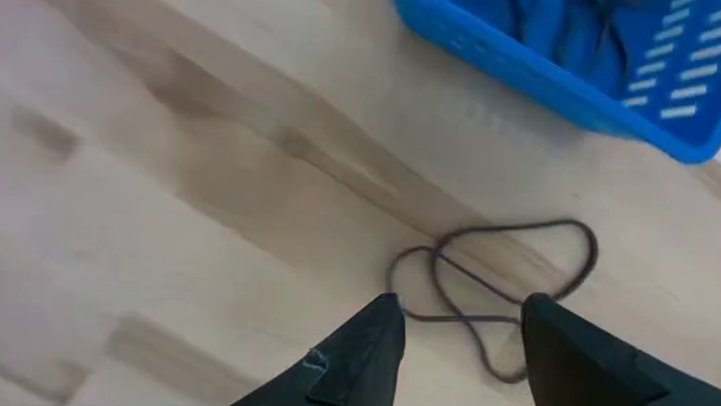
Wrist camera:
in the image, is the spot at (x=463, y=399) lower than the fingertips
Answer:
Yes.
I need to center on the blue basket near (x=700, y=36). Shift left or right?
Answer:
For the blue basket, it's right.
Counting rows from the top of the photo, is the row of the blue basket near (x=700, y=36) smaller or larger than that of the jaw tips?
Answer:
The row number is smaller for the blue basket near (x=700, y=36).
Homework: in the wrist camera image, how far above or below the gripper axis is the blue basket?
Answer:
6.6 cm up.
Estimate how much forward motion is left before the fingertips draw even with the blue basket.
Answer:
6.8 cm or so.
